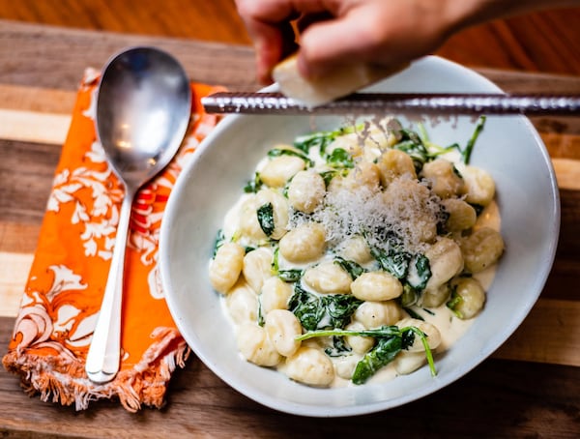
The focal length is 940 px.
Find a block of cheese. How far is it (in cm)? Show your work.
Pixel: (327, 82)
Endpoints: (278, 84), (406, 66)
Size in the image = √((406 − 278)² + (84 − 66)²) = 129 px
Physical size ≈ 5.8 cm
Distance = focal length × physical size ÷ size in the image = 940 × 5.8 ÷ 129 = 42.3 cm
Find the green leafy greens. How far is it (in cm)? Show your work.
Pixel: (381, 347)
Endpoints: (296, 338), (430, 348)
Size in the image = √((430 − 296)² + (348 − 338)²) = 134 px
Physical size ≈ 7.1 cm
Distance = focal length × physical size ÷ size in the image = 940 × 7.1 ÷ 134 = 49.8 cm
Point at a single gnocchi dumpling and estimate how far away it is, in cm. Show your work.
Pixel: (376, 286)
Endpoints: (350, 286), (402, 286)
Size in the image = 402 − 350 = 52 px
Physical size ≈ 2.7 cm
Distance = focal length × physical size ÷ size in the image = 940 × 2.7 ÷ 52 = 48.8 cm
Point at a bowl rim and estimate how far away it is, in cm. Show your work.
Pixel: (436, 380)
Endpoints: (175, 322), (558, 229)
Size in the image = √((558 − 175)² + (322 − 229)²) = 394 px
Physical size ≈ 20.0 cm
Distance = focal length × physical size ÷ size in the image = 940 × 20.0 ÷ 394 = 47.7 cm
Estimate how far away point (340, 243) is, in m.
0.52
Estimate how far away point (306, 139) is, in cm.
59.1
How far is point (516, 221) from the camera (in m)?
0.53
